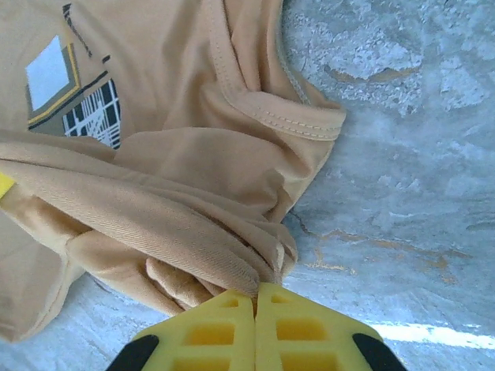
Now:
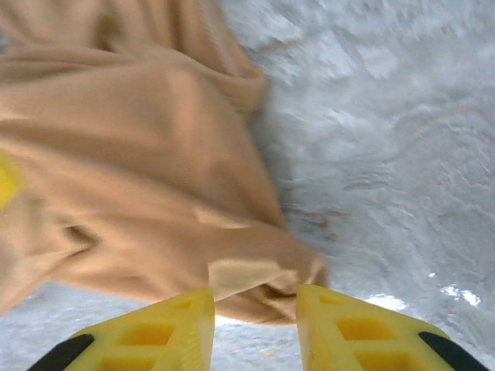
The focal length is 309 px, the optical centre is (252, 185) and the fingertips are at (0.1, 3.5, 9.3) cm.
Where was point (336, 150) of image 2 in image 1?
[460, 185]
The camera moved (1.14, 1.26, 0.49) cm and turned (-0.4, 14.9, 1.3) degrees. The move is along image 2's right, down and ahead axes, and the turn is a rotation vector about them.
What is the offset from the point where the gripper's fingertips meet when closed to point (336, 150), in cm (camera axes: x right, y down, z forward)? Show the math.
Same point in image 1: (460, 185)
Lens distortion: small
Corrected for the turn = (460, 185) rotated by (0.4, -14.9, -1.3) degrees = (359, 180)
Shift in y = 180 − 150 = 30 px
Pixels from centre = 180 − 185 = -5 px
Depth = (focal length × move down − pixels from centre × move ahead) ÷ shift = (309 × 1.26 − (-5) × 0.49) ÷ 30 = (389.34 − (-2.45)) ÷ 30 = 391.79 ÷ 30 = 13.1 cm
Right of the camera = (x − centre x) × depth ÷ focal length = (336 − 252) × 13.1 ÷ 309 = 3.6 cm
Down from the camera = (y − centre y) × depth ÷ focal length = (150 − 185) × 13.1 ÷ 309 = -1.5 cm
From the fingertips = (right, down, depth) − fingertips = (3.6, -1.5, 13.1) − (0.1, 3.5, 9.3) = (3.5, -5.0, 3.8) cm
Between the fingers? no
